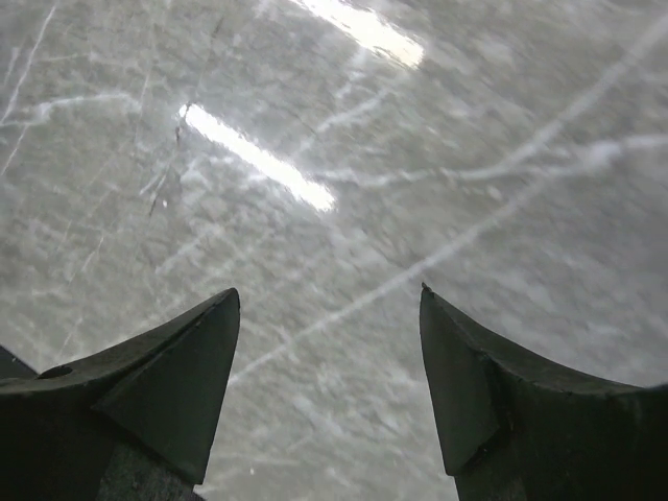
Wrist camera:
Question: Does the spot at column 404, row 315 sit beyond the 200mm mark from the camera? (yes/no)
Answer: yes

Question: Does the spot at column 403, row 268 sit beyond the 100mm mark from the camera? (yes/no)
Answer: yes

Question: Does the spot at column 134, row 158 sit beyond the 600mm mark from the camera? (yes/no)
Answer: no

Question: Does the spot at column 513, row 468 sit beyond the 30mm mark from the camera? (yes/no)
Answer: yes

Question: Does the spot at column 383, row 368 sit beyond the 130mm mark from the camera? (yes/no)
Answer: yes

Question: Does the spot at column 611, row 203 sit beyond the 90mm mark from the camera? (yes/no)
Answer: yes

